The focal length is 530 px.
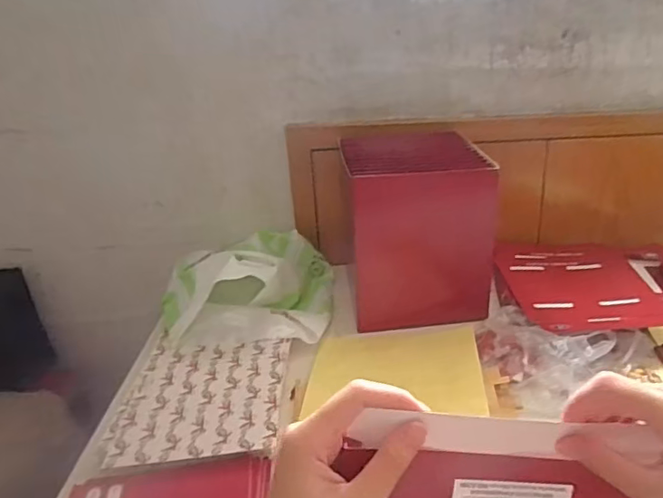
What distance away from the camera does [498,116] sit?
0.922 m

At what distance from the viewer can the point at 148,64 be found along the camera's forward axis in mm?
891

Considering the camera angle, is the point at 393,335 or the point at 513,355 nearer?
the point at 513,355

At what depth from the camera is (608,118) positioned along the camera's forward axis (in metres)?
0.944

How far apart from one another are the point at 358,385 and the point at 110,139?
0.833m

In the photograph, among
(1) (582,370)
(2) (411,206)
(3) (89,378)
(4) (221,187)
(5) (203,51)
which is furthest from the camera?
(3) (89,378)

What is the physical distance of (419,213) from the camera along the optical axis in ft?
2.431

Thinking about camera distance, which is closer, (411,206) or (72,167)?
(411,206)

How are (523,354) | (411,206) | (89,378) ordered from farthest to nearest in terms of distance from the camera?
(89,378)
(411,206)
(523,354)

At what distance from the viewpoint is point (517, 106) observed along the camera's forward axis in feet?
2.997

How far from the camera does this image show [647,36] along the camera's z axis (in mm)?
890

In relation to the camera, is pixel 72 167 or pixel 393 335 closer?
pixel 393 335

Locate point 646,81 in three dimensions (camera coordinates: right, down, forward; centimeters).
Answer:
(58.1, -31.1, 92.0)

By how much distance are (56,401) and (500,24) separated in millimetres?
963

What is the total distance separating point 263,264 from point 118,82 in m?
0.420

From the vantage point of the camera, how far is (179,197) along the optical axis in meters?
0.989

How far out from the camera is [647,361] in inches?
26.70

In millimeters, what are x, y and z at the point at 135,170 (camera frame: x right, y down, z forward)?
(-342, -138, 985)

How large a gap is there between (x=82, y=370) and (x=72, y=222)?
0.943 feet

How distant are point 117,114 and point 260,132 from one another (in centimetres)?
24.2

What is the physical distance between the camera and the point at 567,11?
2.821 feet

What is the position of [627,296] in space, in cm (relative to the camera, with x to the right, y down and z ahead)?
(43.9, 7.0, 73.9)

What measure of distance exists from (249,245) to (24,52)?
45.3 centimetres
